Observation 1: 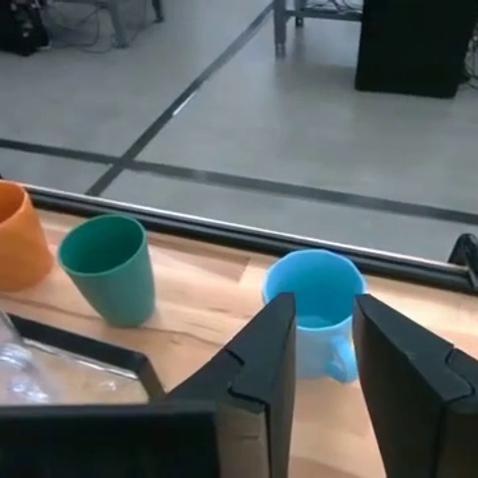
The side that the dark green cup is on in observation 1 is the left.
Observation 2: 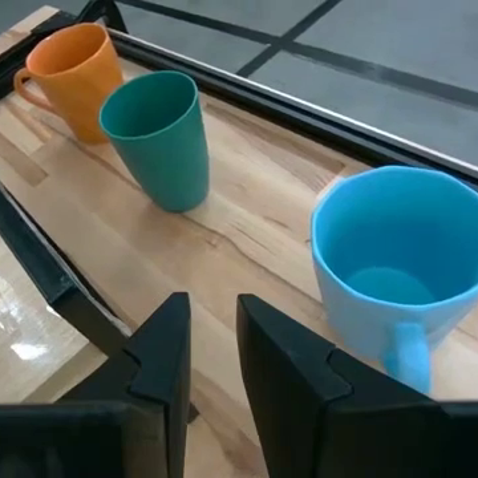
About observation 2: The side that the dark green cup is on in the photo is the left.
